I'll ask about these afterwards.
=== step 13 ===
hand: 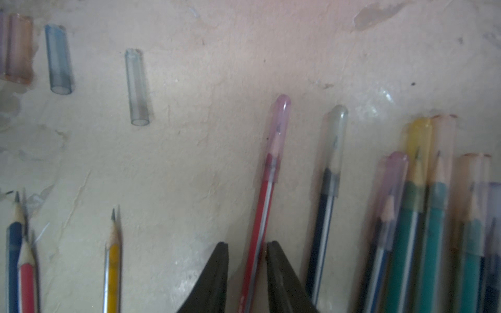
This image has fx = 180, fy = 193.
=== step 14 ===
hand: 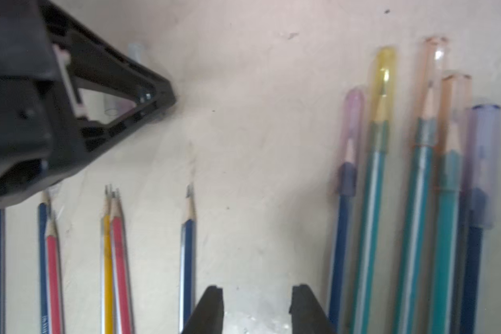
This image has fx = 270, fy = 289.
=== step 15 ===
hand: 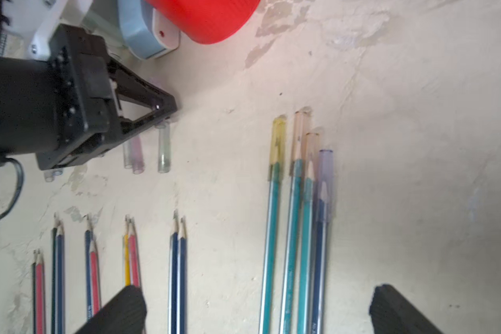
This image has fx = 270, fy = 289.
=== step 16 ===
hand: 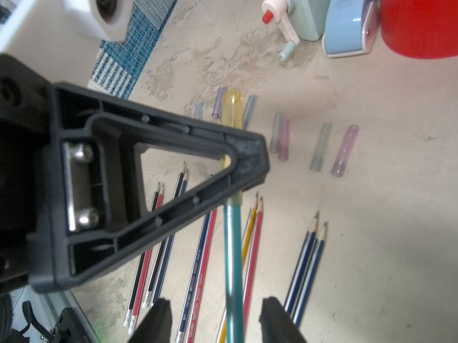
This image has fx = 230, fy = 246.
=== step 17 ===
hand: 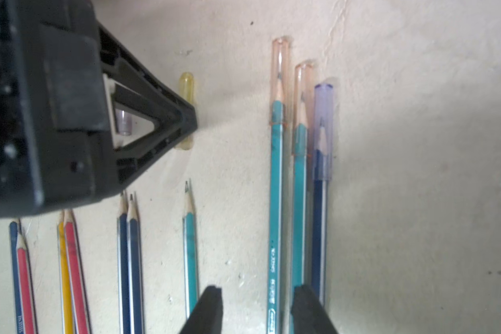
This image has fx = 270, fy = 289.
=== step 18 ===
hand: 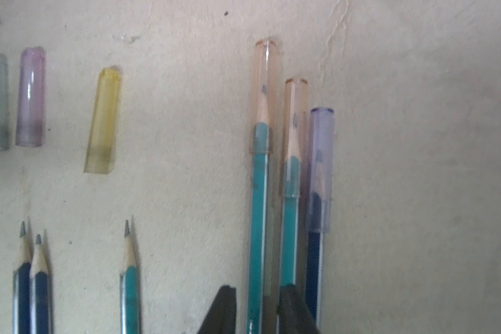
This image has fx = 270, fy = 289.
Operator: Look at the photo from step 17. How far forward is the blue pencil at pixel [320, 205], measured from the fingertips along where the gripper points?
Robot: 5.0 centimeters.
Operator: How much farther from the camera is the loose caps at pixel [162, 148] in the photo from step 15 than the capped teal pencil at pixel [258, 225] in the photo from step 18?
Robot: 15.9 centimeters.
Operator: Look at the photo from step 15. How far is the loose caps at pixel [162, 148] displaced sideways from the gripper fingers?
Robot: Left by 9.8 centimeters.
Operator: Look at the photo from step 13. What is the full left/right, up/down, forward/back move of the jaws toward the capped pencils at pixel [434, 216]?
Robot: Right by 9.4 centimeters / up by 2.2 centimeters / forward by 0.5 centimeters.
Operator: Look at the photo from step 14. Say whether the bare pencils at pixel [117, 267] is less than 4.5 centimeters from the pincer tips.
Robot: No.
